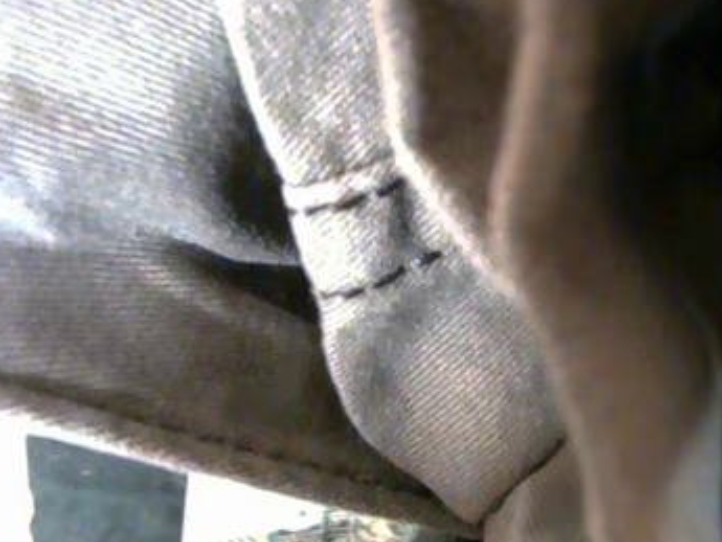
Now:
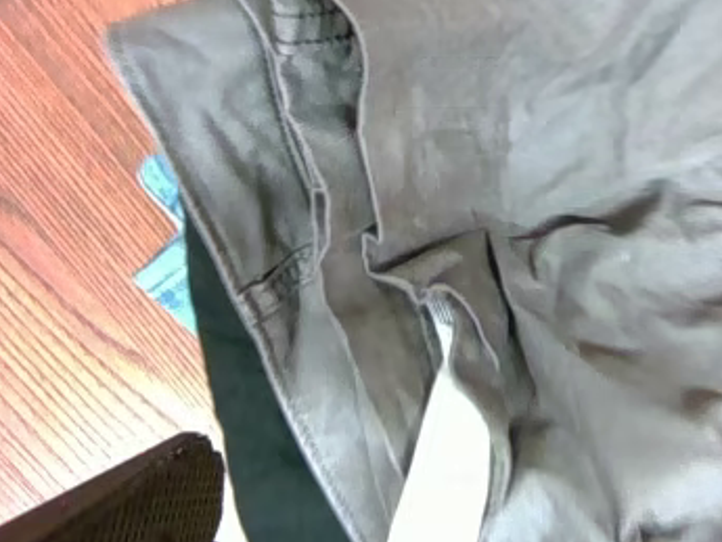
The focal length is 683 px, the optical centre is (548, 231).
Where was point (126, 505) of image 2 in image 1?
on the gripper
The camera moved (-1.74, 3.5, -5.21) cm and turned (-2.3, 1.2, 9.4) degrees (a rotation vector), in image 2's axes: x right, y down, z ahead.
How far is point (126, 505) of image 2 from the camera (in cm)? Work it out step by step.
In image 1: it moves with the camera, so can't triangulate
Depth by eye ≈ 7.4 cm
